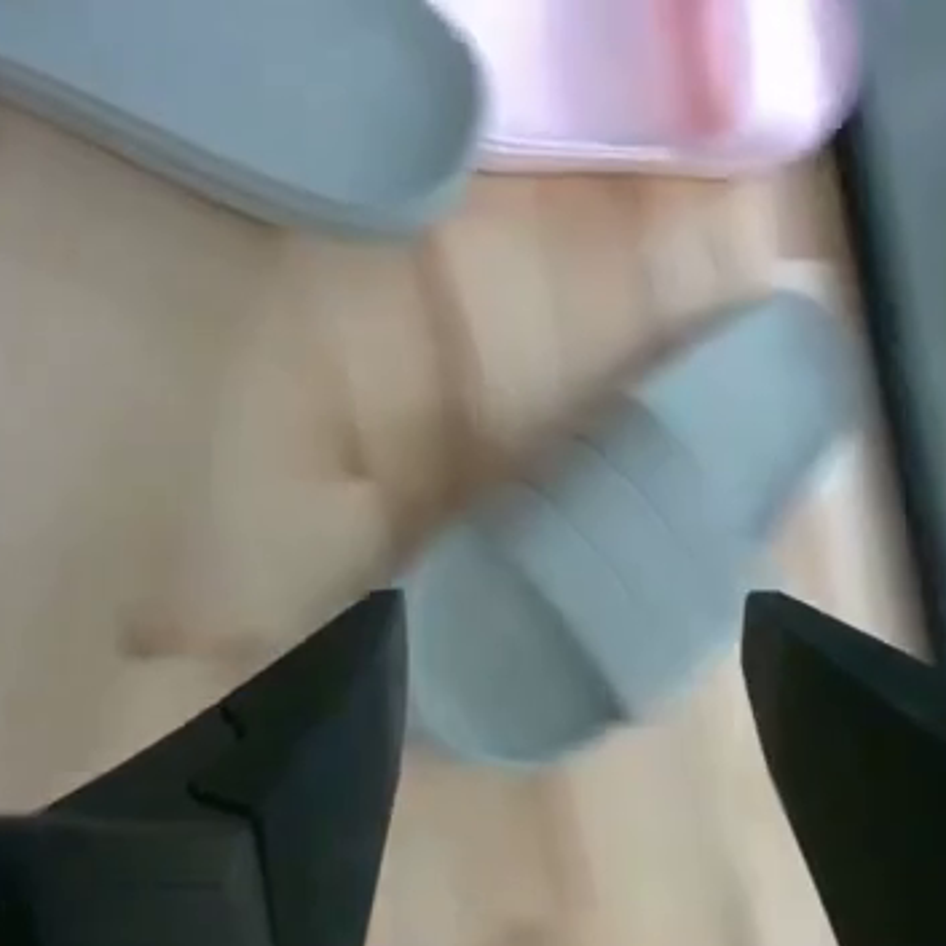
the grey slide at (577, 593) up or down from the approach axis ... down
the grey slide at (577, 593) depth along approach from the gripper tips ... 0.16m
